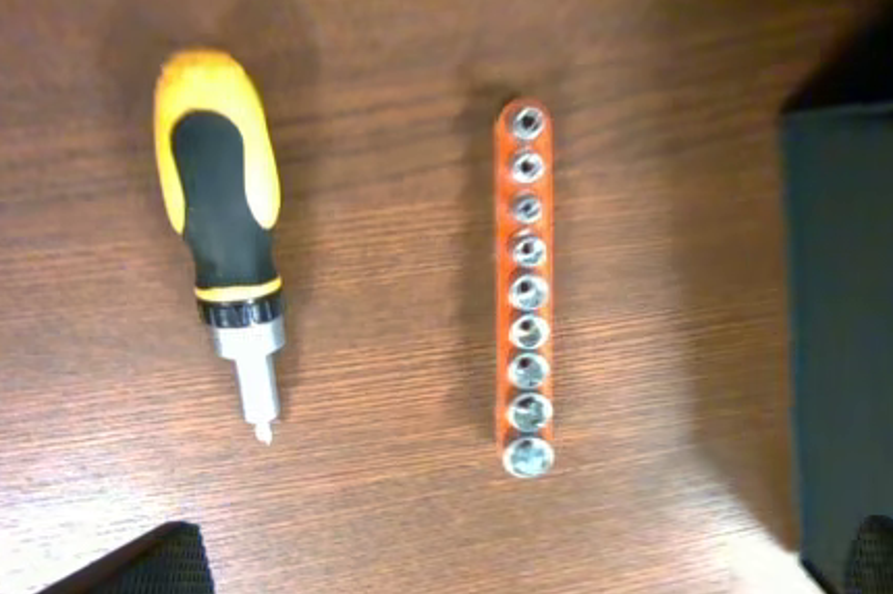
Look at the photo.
How far the fingers are from the orange socket rail near x=522, y=129? Roughly is fine.
5 inches
